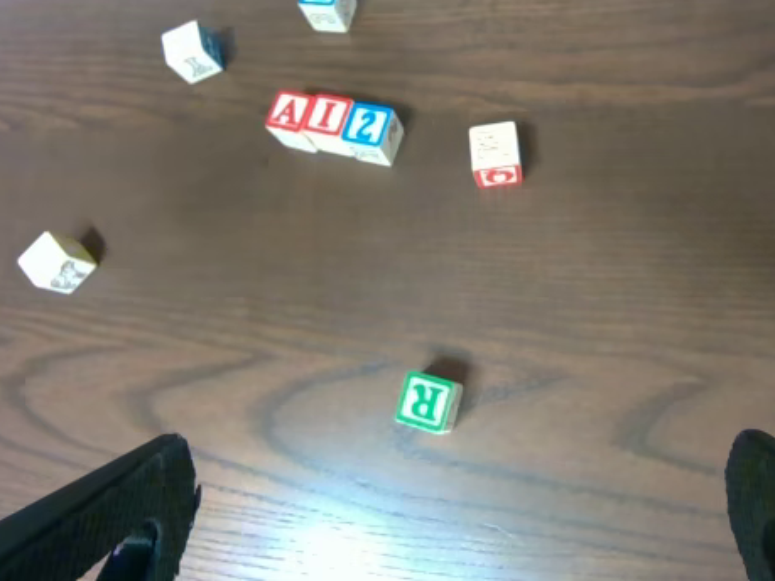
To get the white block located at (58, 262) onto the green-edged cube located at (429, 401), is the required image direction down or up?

down

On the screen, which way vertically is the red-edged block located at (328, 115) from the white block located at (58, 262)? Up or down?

up

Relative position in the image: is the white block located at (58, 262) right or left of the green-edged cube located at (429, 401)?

left

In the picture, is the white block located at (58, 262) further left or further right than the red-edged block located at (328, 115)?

left

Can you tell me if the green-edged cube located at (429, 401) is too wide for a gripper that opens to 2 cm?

yes

